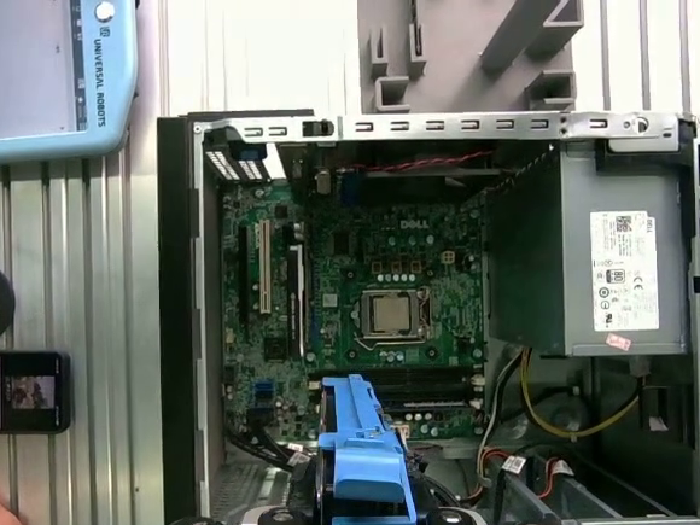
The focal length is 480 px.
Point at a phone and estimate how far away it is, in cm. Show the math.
Location: (16, 392)
Endpoints: (6, 351), (6, 432)
Size in pixels = 432 - 351 = 81 px
True size ≈ 7.7 cm
Distance = focal length · true size / size in pixels = 480 · 7.7 / 81 = 45.6 cm
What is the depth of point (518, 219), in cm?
38.3
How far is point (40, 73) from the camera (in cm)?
43.7
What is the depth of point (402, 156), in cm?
30.8
